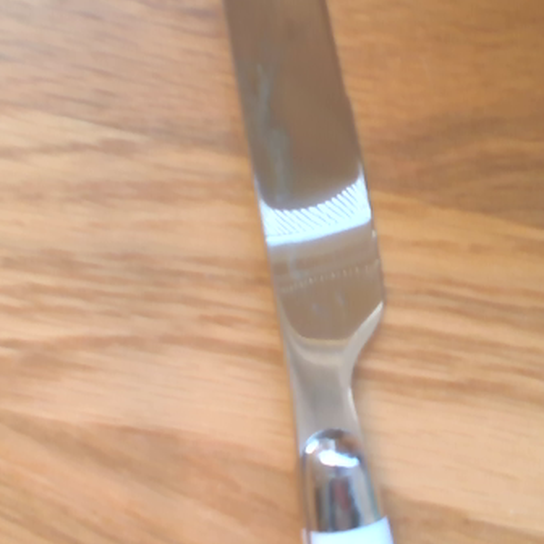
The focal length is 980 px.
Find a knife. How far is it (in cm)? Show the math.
Location: (305, 149)
Opposite edges: (267, 248), (375, 232)
Span in pixels = √((375 - 267)² + (248 - 232)²) = 109 px
Physical span ≈ 1.8 cm
Depth = focal length × physical span / span in pixels = 980 × 1.8 / 109 = 16.2 cm
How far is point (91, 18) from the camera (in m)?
0.17
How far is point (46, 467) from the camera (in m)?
0.17
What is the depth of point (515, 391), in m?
0.17
